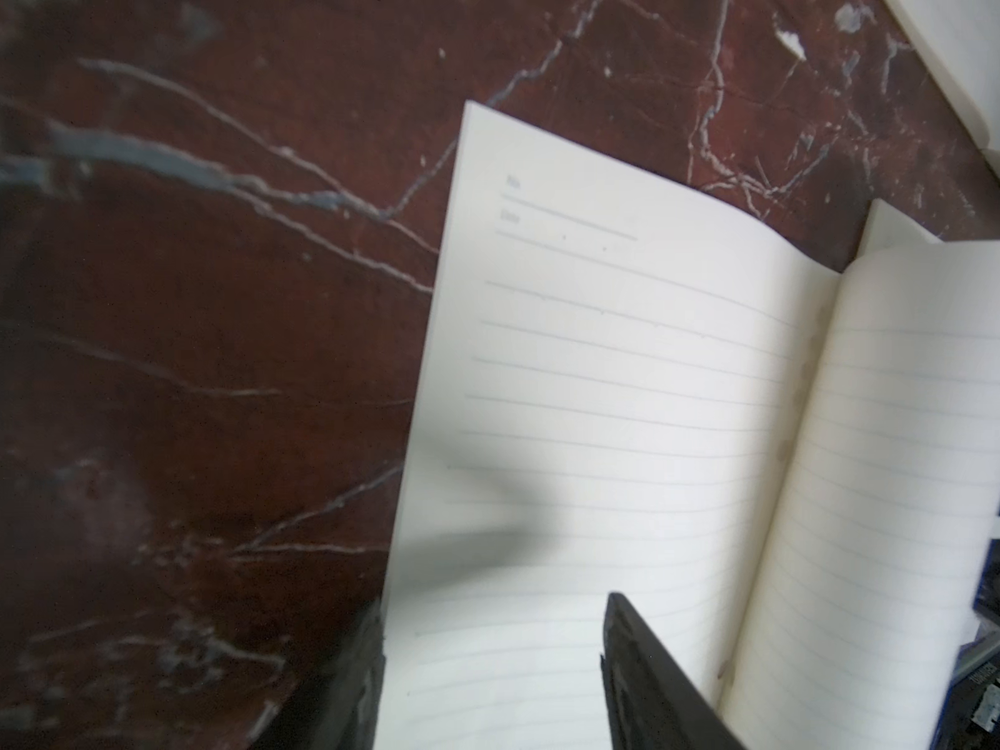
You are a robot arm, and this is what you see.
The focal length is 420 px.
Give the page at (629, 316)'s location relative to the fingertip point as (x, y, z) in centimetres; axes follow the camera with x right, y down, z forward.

(3.6, -6.4, 1.6)

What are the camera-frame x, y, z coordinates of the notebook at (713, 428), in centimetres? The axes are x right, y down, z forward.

(7.0, 1.7, 13.4)

